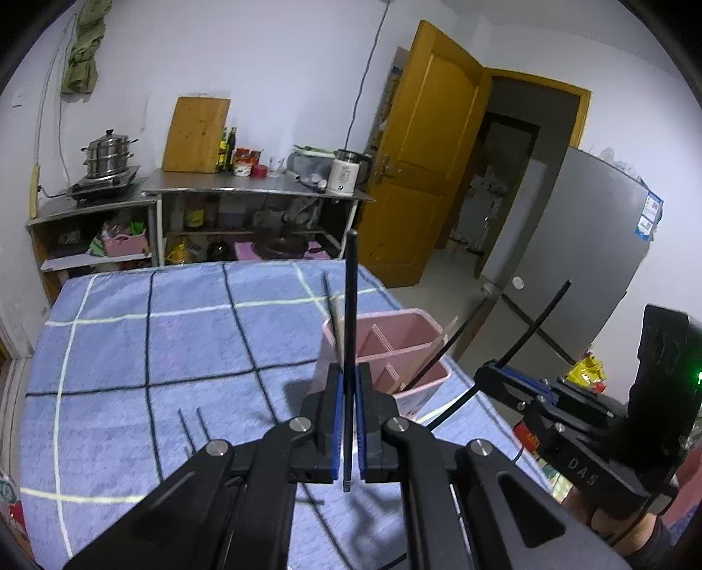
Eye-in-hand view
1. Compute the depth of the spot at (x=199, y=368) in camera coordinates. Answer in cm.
33.9 cm
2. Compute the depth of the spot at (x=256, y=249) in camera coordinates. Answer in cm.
143.5 cm
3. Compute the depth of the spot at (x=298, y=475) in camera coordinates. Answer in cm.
6.6 cm
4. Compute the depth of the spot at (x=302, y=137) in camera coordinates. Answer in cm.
143.0 cm
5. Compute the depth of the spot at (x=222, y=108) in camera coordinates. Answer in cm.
105.5 cm
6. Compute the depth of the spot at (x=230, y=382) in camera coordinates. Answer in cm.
33.7 cm
